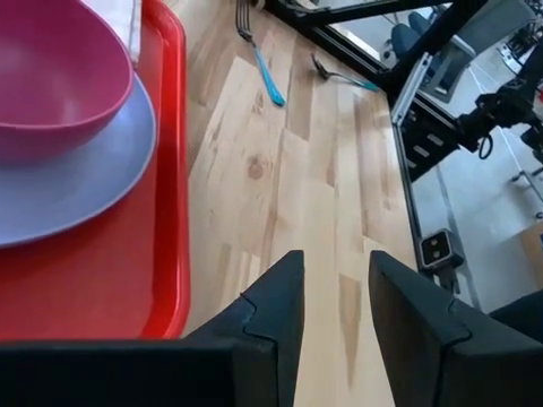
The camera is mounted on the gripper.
1. If I wanted my jaws lined up with the tray @ <91, 284>, how far would I slide sideways?
Seen from the wrist camera, the tray @ <91, 284> is offset from the fingertips by 0.162 m left.
2. Need the vertical delta between the gripper's pointing axis and the tray @ <91, 284> in gripper coordinates.
In the gripper frame, the vertical correction needed to align with the tray @ <91, 284> is 0.082 m down.
3. How far is the tray @ <91, 284> from where the picture was taken?
The distance between the camera and the tray @ <91, 284> comes out to 0.254 m.
